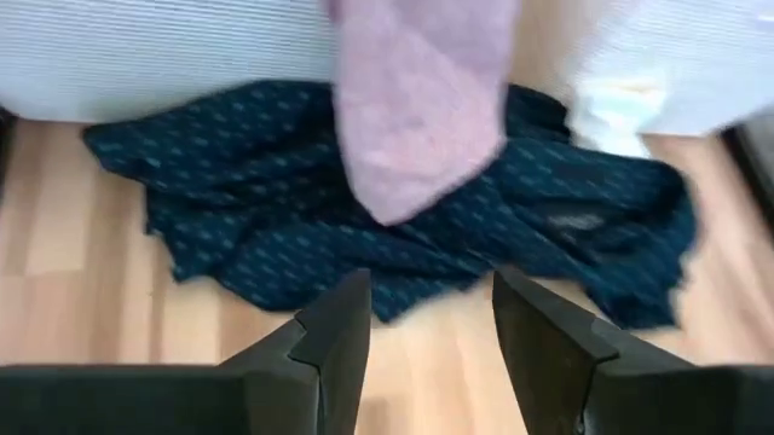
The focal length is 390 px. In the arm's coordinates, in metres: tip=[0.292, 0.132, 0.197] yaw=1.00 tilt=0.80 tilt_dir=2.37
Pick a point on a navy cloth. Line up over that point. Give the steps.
Navy cloth: at (571, 212)
Where the gripper would land: (352, 352)
Offset right in the picture ≈ 0.149 m
Offset up in the picture ≈ 0.094 m
Picture right, in the arm's axes = (cos(yaw), sin(yaw)) = (cos(1.00), sin(1.00)) = (0.540, 0.841)
Picture up, in the arm's axes = (-sin(yaw), cos(yaw)) = (-0.841, 0.540)
Move = offset right × picture right + offset up × picture up = 0.149 × (0.540, 0.841) + 0.094 × (-0.841, 0.540) = (0.001, 0.176) m
Goal = tip + move = (0.292, 0.132) + (0.001, 0.176) = (0.293, 0.308) m
Length of the move = √(0.001² + 0.176²) = 0.176 m
Lined up before the move (within 0.02 m)? 0.176 ≥ 0.02, so no
